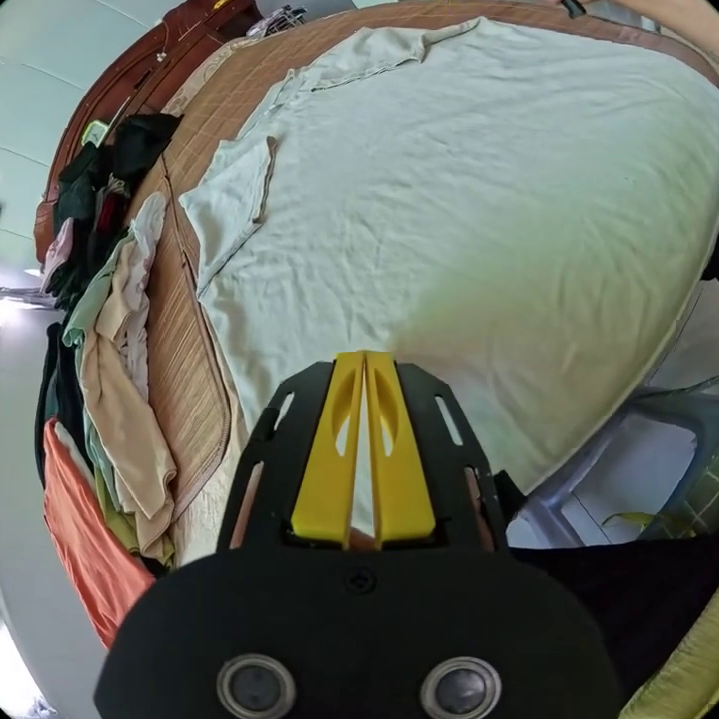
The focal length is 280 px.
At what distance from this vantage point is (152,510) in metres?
0.37

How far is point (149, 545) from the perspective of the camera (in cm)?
34.7

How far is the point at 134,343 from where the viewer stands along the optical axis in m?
0.53

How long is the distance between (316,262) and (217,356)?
197 mm

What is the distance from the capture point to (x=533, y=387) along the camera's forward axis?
16.1 cm

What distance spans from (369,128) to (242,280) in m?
0.28

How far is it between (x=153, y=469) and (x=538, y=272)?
1.977ft

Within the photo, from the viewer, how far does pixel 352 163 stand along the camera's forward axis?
1.036ft

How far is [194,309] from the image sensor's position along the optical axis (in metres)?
0.44

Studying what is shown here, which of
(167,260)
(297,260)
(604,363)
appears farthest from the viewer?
(167,260)

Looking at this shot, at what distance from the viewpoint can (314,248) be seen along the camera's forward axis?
314mm

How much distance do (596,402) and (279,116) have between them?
2.251ft

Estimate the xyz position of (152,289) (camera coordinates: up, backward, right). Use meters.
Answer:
(0.177, -0.588, -0.521)

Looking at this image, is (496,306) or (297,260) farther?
(297,260)

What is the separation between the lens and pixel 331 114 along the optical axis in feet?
1.20

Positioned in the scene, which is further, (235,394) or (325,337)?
(235,394)

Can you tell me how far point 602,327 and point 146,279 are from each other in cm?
82.9

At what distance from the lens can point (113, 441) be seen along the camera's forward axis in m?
0.40

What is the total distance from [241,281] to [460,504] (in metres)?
0.39

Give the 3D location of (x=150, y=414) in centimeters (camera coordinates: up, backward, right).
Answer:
(-10.9, -46.9, -41.8)

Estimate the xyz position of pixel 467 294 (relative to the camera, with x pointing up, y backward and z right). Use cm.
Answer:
(4.9, -20.1, 8.1)

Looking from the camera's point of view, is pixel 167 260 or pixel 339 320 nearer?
pixel 339 320

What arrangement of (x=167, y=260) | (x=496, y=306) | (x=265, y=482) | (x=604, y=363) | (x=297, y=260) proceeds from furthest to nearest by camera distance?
(x=167, y=260)
(x=297, y=260)
(x=496, y=306)
(x=604, y=363)
(x=265, y=482)
